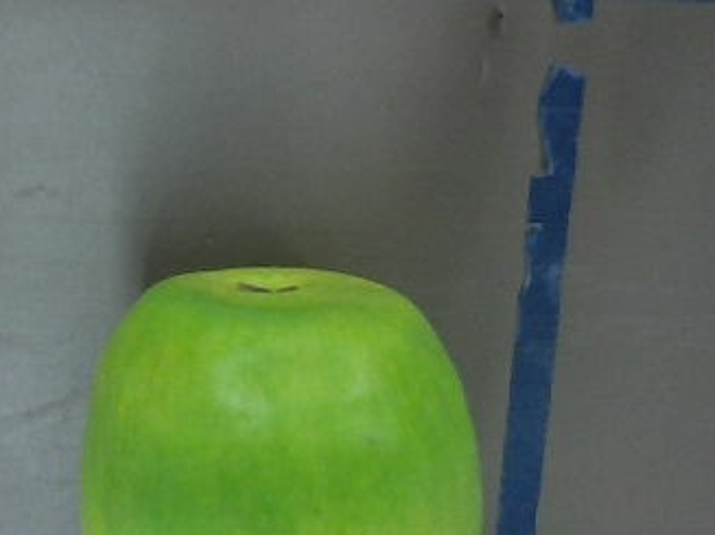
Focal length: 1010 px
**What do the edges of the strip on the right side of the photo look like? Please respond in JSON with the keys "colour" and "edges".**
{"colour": "blue", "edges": "ragged and torn in places"}

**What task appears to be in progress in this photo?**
No definite task can be confirmed from this single view, although the camera may be approaching the green, apple-like object to pick it up.

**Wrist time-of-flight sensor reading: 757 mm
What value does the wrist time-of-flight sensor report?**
The wrist time-of-flight sensor reports 757 mm.

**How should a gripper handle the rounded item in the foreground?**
It should close gently around the sides with even pressure, so that the item neither slips nor gets marked.

**How far are pixel <300, 195> and the apple at pixel <280, 483> from each other? (in centimetres) No need to be exact.**
7cm.

